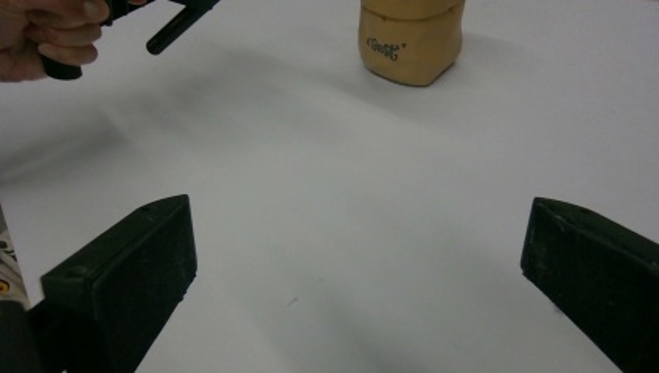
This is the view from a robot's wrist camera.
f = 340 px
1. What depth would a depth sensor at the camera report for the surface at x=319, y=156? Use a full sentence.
The camera sees the surface at x=319, y=156 at a depth of 24.8 cm.
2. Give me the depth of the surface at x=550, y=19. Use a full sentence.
Relative to the camera, the surface at x=550, y=19 sits at a depth of 29.9 cm.
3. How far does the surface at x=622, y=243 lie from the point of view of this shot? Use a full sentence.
The distance from the camera to the surface at x=622, y=243 is 6.7 cm.
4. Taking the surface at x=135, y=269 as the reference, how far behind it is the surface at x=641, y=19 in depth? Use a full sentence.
The depth gap between the surface at x=135, y=269 and the farther surface at x=641, y=19 is 20.9 cm.
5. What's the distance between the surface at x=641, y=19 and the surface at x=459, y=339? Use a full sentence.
Measured point to point, the surface at x=641, y=19 and the surface at x=459, y=339 are 30.8 cm apart.
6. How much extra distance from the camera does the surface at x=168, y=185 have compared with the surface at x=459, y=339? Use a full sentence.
Seen from the camera, the surface at x=168, y=185 lies further off than the surface at x=459, y=339 by about 10.3 cm.
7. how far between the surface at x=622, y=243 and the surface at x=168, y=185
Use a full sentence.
Taking depth into account, the surface at x=622, y=243 and the surface at x=168, y=185 are 26.4 cm apart.
